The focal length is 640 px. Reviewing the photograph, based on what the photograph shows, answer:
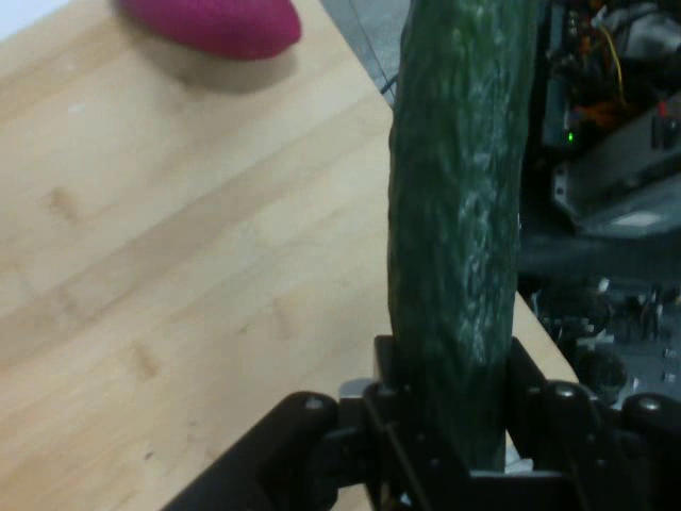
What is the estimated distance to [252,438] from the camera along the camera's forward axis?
120mm

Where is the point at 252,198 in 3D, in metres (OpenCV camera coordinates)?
(-0.051, -0.033, 0.372)

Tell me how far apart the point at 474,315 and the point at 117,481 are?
10.53 inches

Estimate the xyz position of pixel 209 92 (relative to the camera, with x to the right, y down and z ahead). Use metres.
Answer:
(-0.078, -0.096, 0.380)

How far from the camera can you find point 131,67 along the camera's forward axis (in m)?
0.38

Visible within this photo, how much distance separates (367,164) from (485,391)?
0.820 feet

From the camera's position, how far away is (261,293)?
365 millimetres

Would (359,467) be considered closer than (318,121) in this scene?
Yes

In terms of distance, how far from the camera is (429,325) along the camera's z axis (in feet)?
0.48

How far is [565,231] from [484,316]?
684 mm

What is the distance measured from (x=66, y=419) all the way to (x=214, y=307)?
96mm

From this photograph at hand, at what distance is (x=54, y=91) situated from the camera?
37.0 cm

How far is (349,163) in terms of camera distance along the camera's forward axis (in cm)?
38.1

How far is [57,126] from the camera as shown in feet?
1.21

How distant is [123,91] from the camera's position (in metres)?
0.38

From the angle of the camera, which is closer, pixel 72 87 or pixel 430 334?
pixel 430 334

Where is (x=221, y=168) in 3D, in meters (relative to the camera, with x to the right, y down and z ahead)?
(-0.069, -0.050, 0.373)

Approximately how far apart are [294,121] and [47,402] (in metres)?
0.21

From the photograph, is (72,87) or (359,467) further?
(72,87)

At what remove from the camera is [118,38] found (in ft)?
1.25

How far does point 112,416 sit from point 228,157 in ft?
0.52
